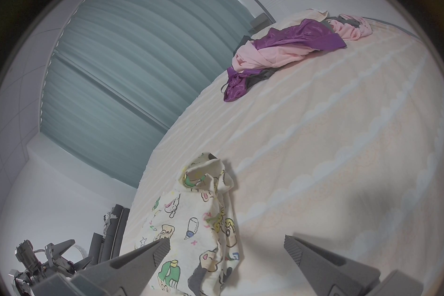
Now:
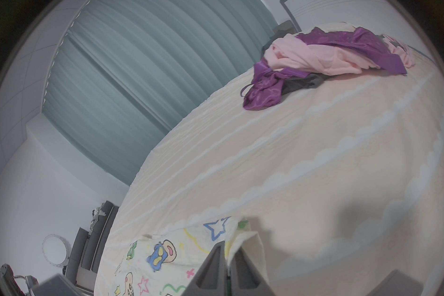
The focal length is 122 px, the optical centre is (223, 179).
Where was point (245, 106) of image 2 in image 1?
[224, 99]
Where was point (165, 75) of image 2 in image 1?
[156, 80]
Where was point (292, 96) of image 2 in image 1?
[253, 87]
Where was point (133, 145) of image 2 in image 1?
[135, 148]
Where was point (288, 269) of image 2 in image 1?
[240, 165]
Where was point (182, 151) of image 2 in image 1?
[183, 140]
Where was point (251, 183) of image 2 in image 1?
[225, 140]
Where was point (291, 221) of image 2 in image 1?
[241, 148]
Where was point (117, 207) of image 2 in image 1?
[127, 209]
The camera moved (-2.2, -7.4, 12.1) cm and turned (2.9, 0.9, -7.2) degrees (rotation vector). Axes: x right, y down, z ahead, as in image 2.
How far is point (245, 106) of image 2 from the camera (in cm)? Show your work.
Same point in image 1: (224, 99)
Lens distortion: too large to triangulate
Depth by eye ≈ 26.8 cm
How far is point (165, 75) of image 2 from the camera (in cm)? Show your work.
Same point in image 1: (156, 80)
Lens distortion: too large to triangulate
Depth by eye ≈ 96.7 cm
